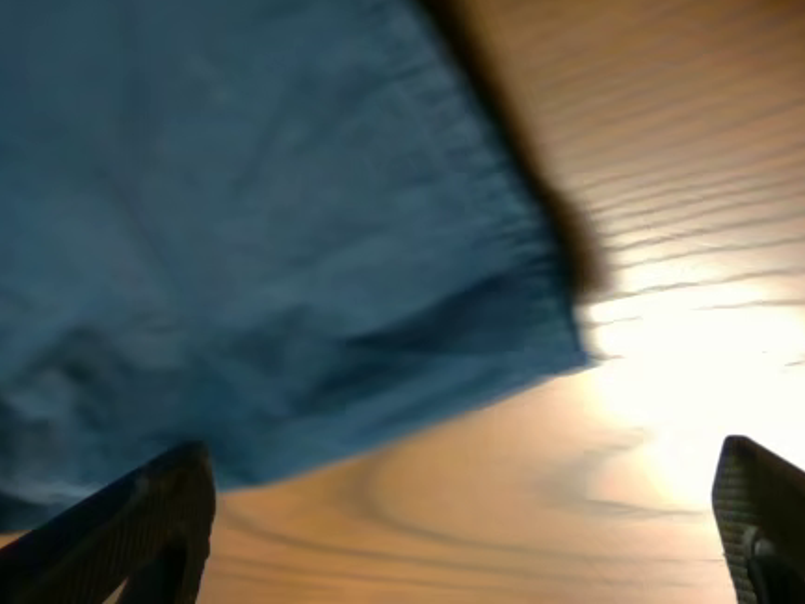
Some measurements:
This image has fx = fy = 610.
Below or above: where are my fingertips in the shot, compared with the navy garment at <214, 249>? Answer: Below
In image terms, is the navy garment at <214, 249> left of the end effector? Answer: Yes
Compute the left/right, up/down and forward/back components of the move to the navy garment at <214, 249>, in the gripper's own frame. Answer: 9.8cm to the left; 2.2cm down; 14.8cm forward
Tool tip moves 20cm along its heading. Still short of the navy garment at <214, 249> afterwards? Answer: No
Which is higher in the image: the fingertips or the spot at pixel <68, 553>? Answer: The fingertips
